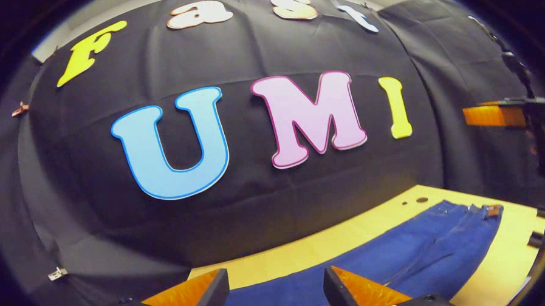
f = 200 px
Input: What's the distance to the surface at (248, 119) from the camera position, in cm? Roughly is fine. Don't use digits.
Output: thirty-six centimetres
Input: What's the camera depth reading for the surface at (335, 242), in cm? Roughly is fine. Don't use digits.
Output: thirty-nine centimetres
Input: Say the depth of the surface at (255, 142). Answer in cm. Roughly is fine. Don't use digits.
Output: thirty-seven centimetres
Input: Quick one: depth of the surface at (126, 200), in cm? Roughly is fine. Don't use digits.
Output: thirty-three centimetres
